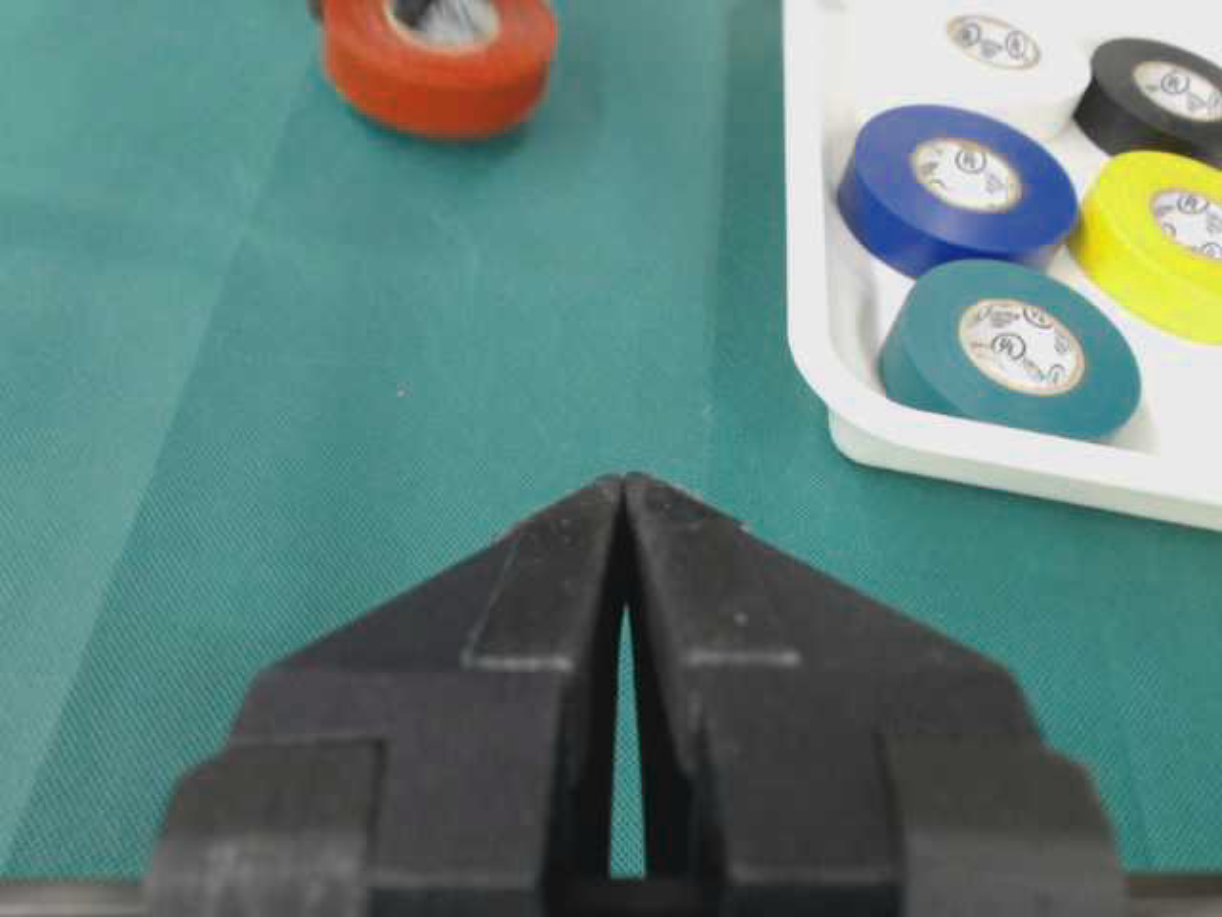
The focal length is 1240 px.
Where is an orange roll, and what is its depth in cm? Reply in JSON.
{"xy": [442, 60], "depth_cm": 37.7}
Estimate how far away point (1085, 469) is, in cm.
29.3
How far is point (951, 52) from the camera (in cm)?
43.1
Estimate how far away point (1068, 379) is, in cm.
32.5
